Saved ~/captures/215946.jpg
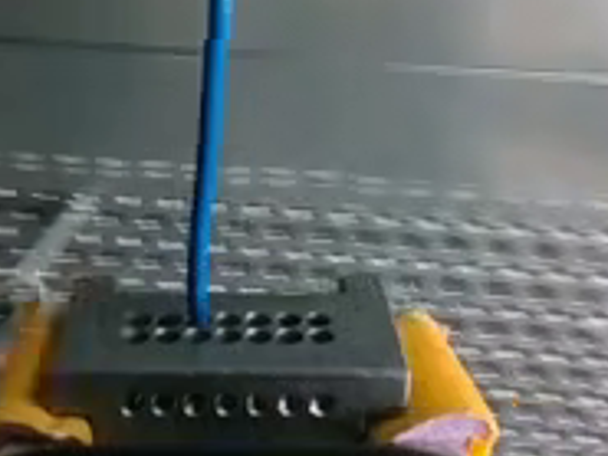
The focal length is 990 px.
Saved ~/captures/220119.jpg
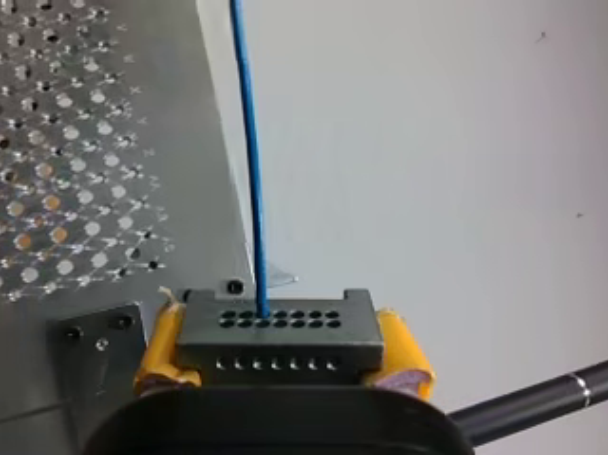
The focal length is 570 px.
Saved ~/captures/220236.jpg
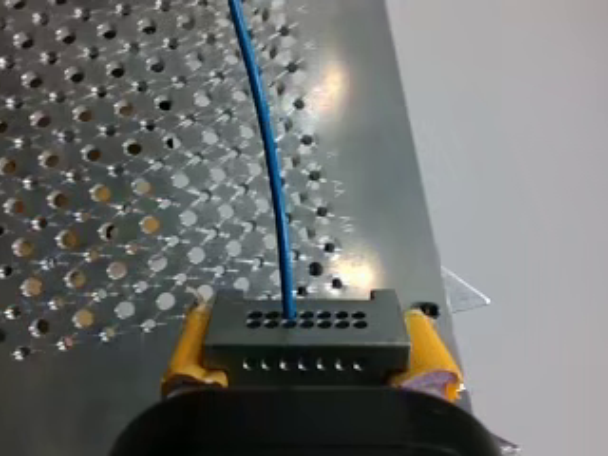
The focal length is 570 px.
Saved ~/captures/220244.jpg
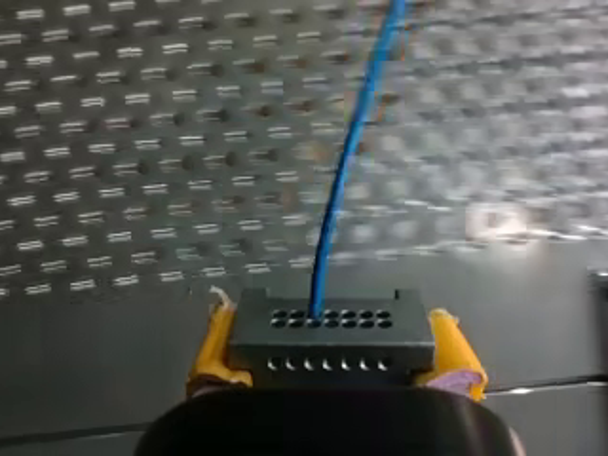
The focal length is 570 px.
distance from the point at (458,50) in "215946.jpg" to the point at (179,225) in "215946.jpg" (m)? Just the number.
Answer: 0.148
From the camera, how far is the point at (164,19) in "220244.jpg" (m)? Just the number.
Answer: 0.259
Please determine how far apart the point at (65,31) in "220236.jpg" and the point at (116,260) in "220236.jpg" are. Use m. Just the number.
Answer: 0.118
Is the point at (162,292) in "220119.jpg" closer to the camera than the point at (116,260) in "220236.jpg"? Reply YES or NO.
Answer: NO.
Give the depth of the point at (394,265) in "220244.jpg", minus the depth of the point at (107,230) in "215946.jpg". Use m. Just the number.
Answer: -0.196
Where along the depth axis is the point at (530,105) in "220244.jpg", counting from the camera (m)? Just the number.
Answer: 0.263
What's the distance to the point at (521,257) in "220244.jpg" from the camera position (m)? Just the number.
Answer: 0.265
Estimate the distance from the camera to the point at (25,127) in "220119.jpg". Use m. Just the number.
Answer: 0.337
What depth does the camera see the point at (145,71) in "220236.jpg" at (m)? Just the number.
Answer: 0.296
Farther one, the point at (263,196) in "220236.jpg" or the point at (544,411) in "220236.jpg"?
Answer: point at (544,411) in "220236.jpg"
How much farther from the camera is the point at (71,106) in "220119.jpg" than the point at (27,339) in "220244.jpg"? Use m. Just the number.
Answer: 0.083
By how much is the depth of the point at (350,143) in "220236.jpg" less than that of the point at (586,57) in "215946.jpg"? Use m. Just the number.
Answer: 0.119
